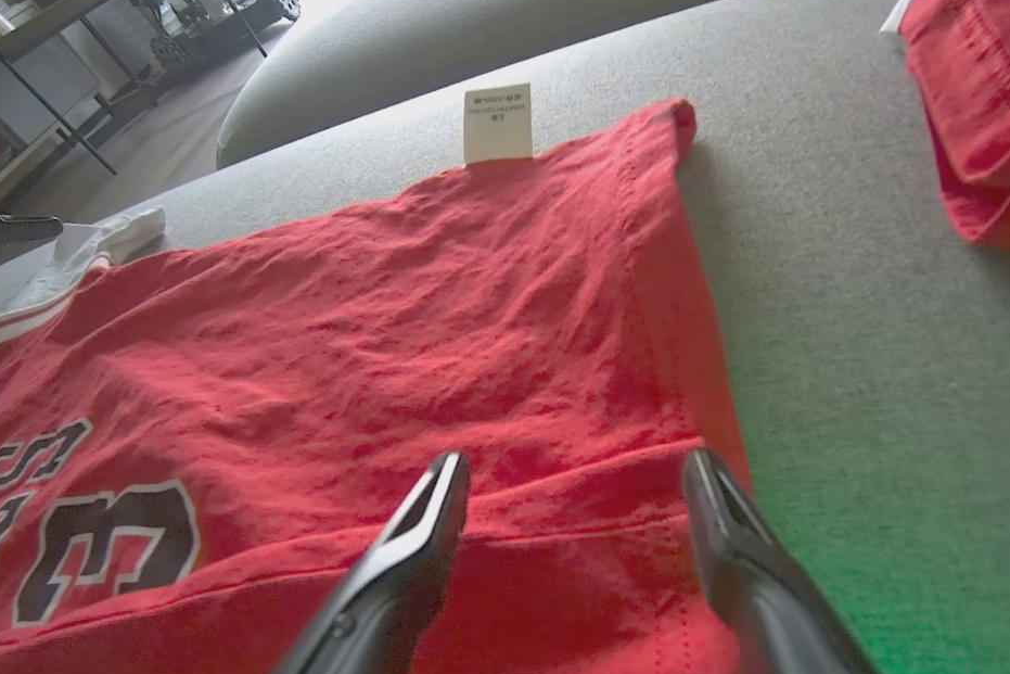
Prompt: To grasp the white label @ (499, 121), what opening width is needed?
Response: 25 mm

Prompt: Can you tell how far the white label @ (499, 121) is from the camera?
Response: 201 mm

